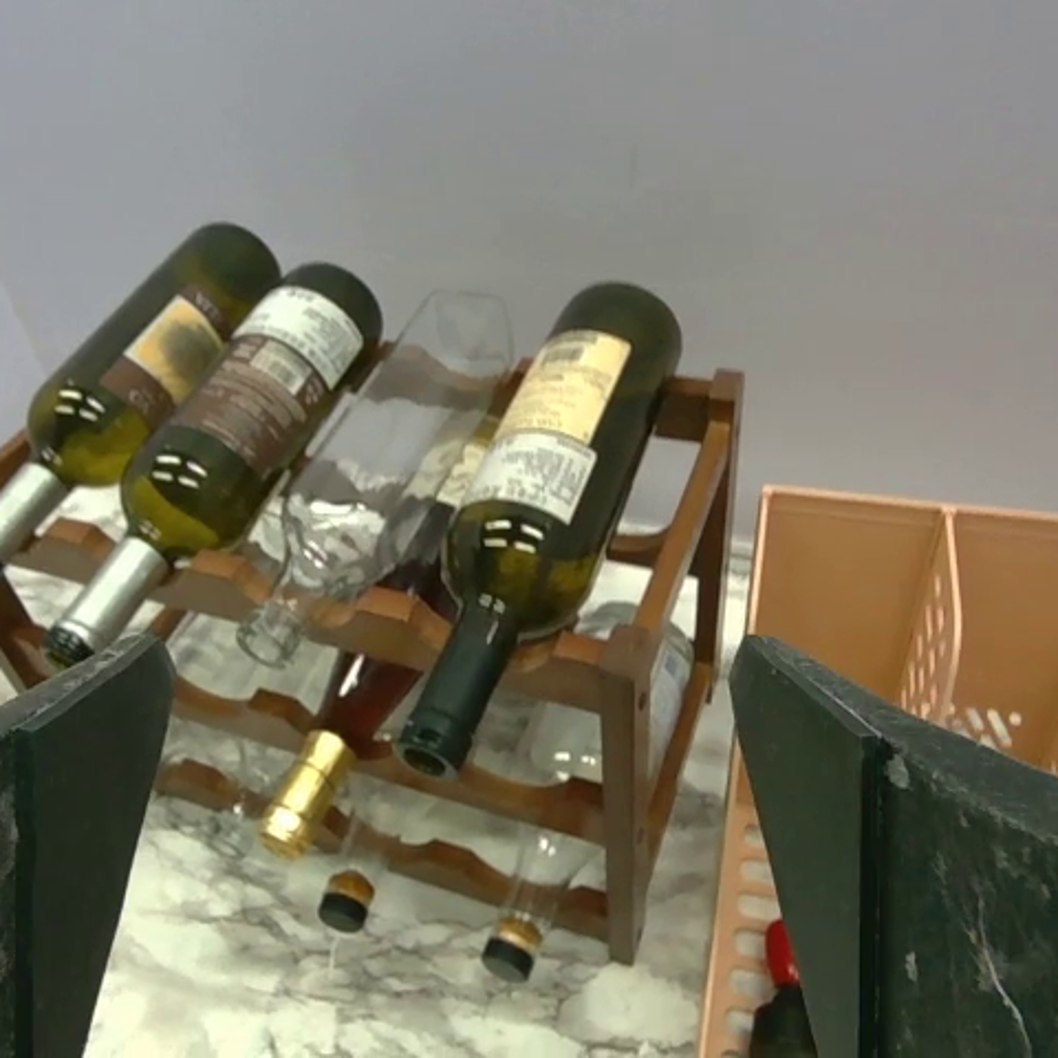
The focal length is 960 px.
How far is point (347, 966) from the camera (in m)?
0.580
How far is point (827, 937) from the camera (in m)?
0.111
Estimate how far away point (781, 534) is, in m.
0.461
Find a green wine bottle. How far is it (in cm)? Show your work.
Position in the image: (212, 461)
Edges: (157, 434), (260, 511)
Size in the image = sqrt((260 - 157)^2 + (511 - 434)^2) = 129 px
Real size: about 6.6 cm
Distance = focal length * real size / size in the image = 960 * 6.6 / 129 = 49.1 cm
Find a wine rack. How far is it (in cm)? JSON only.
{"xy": [576, 671], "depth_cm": 40.5}
